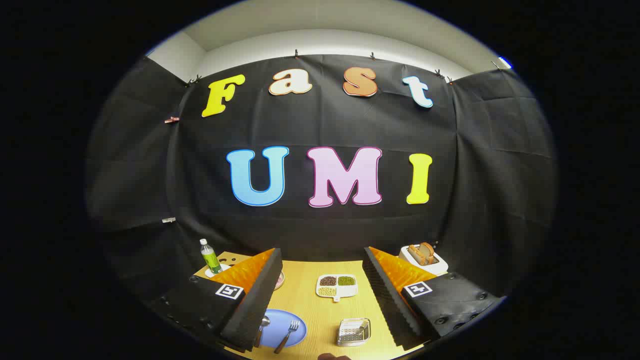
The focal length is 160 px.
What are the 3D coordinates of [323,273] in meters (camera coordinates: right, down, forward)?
(0.011, 0.481, 0.633)

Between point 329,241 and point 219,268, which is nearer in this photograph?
point 219,268

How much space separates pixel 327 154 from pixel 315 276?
25.35 inches

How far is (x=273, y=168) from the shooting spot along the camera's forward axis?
774 mm

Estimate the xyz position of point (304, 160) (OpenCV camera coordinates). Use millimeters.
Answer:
(-74, -105, 771)

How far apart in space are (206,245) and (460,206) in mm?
1358

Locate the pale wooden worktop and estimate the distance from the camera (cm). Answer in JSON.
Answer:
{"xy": [309, 305], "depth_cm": 39.9}

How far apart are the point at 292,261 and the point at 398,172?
2.495 feet

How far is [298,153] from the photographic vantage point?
2.528 ft

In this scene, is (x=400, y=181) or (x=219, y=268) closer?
(x=219, y=268)

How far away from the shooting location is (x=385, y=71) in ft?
2.404

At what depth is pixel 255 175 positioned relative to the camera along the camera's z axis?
775mm

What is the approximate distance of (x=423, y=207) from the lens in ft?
2.541

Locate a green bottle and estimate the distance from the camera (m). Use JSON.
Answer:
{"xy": [209, 255], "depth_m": 0.507}

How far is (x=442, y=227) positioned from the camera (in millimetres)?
781

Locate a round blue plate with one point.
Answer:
(277, 325)

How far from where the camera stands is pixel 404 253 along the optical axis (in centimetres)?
47.7

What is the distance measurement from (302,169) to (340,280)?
59.1 centimetres

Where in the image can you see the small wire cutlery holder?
[354,332]

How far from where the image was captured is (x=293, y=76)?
0.753 metres
